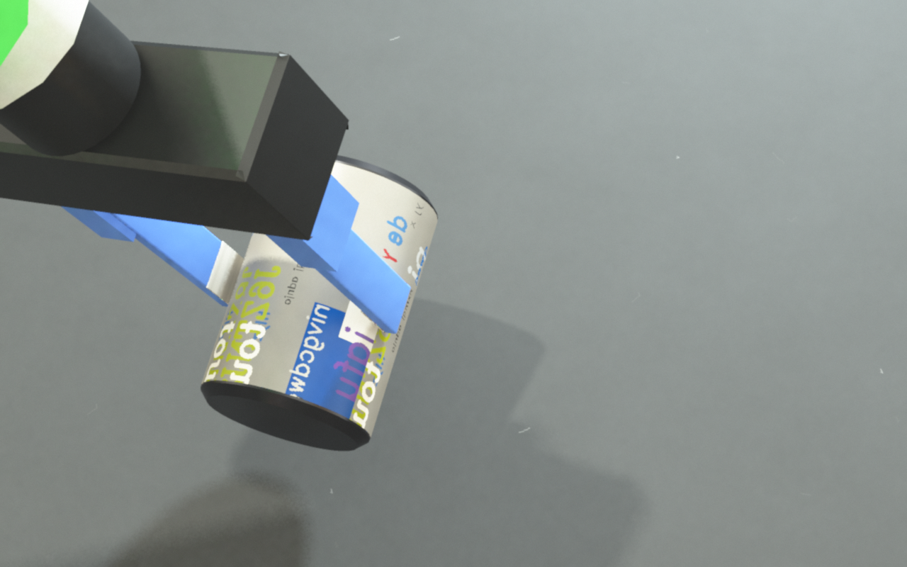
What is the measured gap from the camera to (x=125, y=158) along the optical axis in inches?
22.31

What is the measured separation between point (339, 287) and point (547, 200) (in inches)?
9.34

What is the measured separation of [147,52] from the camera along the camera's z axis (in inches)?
22.84

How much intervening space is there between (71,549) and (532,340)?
235 mm

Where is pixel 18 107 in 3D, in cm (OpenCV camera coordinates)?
(-13.6, -5.5, 54.3)

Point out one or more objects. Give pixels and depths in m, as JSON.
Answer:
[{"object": "can", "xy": [312, 332], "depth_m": 0.702}]

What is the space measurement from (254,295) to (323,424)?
60mm

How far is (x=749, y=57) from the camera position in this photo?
95.1cm

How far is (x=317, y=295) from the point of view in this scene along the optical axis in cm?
70.6

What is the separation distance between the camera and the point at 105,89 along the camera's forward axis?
0.557m

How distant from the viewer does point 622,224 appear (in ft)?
2.883

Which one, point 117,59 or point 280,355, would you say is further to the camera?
point 280,355

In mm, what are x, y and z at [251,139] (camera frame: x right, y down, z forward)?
(-64, -46, 551)

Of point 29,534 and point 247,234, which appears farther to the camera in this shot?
point 247,234

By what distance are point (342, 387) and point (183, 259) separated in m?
0.085

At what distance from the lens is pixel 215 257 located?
2.409 feet

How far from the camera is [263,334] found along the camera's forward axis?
2.307 feet

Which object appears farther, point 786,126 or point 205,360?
point 786,126
